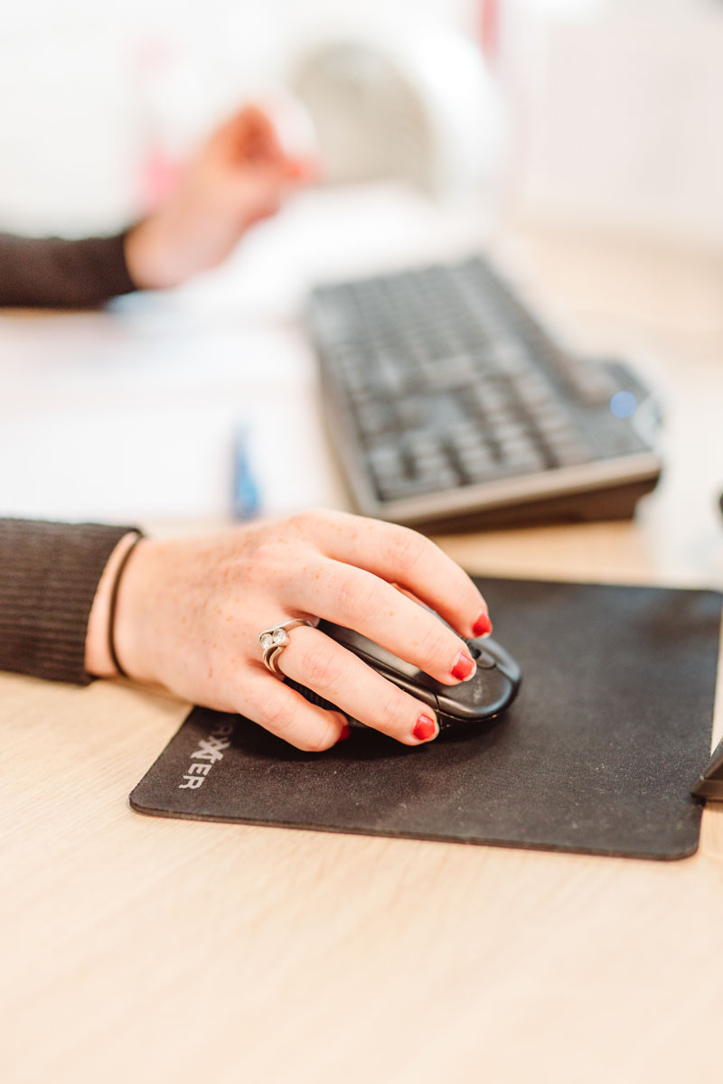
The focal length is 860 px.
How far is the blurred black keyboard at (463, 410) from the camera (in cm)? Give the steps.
Endpoints: (323, 410), (659, 412)
Physical size ≈ 23.4 cm
Apparent size = √((659 − 323)² + (412 − 410)²) = 336 px
Distance = focal length × physical size ÷ apparent size = 860 × 23.4 ÷ 336 = 59.9 cm
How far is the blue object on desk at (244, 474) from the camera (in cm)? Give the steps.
Endpoints: (244, 427), (244, 522)
Physical size ≈ 6.4 cm
Apparent size = 522 − 427 = 95 px
Distance = focal length × physical size ÷ apparent size = 860 × 6.4 ÷ 95 = 57.9 cm
